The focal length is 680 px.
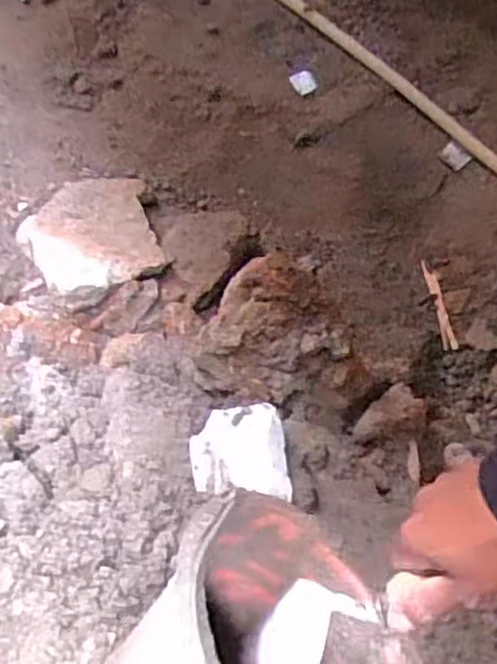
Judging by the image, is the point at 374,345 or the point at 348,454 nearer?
the point at 348,454

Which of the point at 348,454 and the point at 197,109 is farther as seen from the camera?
the point at 197,109

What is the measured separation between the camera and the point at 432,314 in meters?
1.053

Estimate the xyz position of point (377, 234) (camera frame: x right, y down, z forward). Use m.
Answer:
(0.210, -0.158, 1.105)

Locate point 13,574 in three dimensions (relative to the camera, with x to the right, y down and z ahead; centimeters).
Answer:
(-20.7, 21.3, 61.0)

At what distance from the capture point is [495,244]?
3.524ft

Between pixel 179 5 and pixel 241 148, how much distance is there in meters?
0.319

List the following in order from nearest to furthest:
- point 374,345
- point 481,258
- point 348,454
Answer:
point 348,454
point 374,345
point 481,258

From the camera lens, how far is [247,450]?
650 millimetres

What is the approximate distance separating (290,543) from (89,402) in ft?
0.988

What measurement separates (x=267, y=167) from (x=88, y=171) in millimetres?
309

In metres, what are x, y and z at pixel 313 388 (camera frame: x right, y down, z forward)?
(0.076, 0.066, 0.811)

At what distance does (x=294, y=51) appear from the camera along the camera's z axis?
1.179 m

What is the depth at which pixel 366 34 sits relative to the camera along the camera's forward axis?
1.196 m

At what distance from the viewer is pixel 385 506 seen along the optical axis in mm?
775

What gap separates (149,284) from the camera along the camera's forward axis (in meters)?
0.955

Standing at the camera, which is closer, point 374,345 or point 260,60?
point 374,345

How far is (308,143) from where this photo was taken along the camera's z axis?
45.37 inches

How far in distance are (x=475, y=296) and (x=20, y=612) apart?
770 mm

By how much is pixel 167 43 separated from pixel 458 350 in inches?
29.38

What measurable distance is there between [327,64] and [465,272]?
430mm

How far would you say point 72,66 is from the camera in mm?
1252

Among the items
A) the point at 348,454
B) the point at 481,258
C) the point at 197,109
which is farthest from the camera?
the point at 197,109
